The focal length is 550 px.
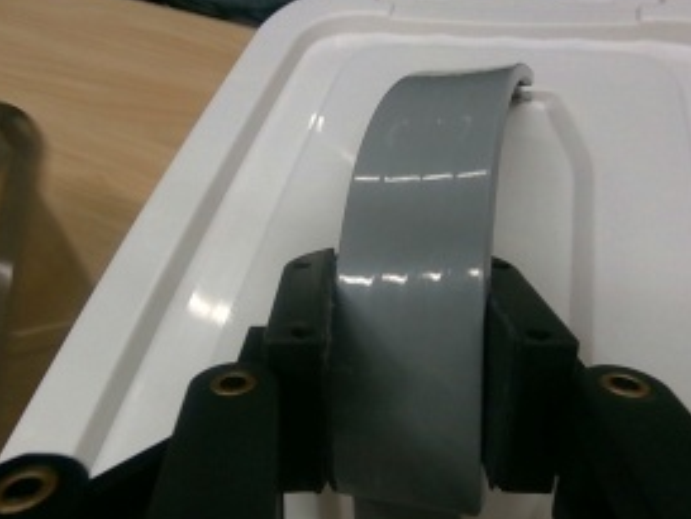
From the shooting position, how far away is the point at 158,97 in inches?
16.33

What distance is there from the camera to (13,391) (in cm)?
27.5

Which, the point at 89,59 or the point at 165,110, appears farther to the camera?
the point at 89,59

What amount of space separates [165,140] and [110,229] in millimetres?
81

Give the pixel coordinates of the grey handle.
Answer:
(426, 300)

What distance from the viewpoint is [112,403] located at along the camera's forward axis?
113 millimetres

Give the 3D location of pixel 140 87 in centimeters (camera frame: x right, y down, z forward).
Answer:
(-15.8, -13.2, 42.4)

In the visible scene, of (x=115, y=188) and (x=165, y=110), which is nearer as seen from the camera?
(x=115, y=188)

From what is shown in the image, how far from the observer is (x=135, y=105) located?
41.1cm

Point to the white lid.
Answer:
(689, 224)

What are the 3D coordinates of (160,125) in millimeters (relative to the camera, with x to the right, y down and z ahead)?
(-132, -96, 394)

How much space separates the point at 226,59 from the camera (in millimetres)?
438

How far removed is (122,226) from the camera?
340 millimetres

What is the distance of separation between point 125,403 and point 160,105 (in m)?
0.341

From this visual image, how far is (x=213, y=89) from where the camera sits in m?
0.416

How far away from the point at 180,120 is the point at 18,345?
0.620ft

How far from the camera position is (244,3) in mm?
1590

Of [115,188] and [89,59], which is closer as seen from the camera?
[115,188]

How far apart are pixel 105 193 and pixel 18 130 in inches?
5.97
